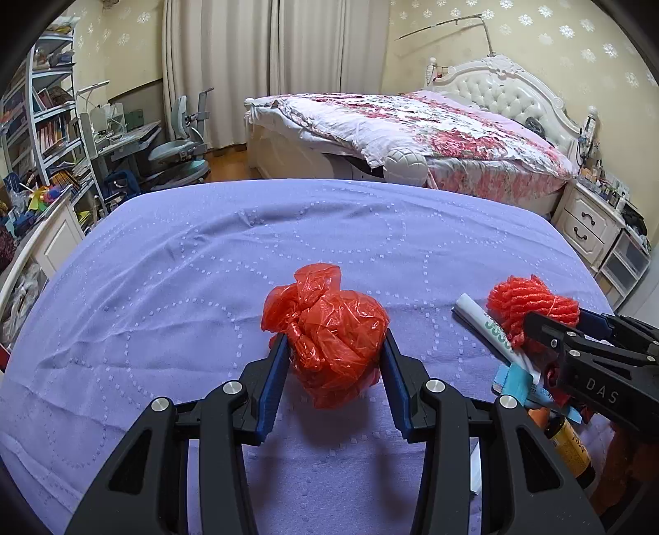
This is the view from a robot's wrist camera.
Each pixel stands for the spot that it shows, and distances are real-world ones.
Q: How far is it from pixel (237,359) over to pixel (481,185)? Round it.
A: Around 80 centimetres.
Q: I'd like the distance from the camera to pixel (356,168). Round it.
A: 57 centimetres or so.
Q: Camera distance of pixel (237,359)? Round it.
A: Looks like 15 centimetres.
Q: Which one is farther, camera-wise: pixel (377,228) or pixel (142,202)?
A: The farther one is pixel (142,202).
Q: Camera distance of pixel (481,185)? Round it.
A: About 65 centimetres from the camera.
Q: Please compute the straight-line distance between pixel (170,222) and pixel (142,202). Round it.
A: Straight line: 13 centimetres.
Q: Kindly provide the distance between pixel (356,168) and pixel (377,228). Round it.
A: ~38 centimetres
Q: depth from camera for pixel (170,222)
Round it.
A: Estimated at 26 centimetres.
